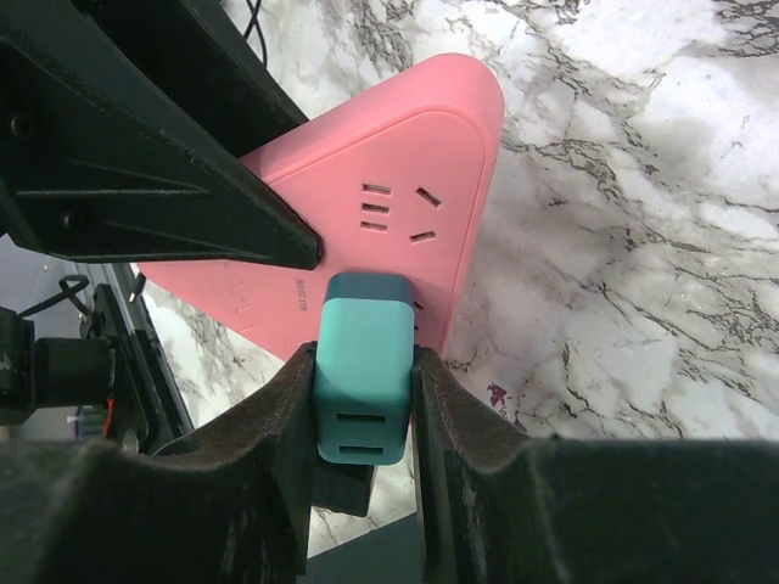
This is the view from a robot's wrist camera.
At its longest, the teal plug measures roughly 6cm.
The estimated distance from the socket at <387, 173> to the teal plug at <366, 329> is 4cm.
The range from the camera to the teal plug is 13cm.
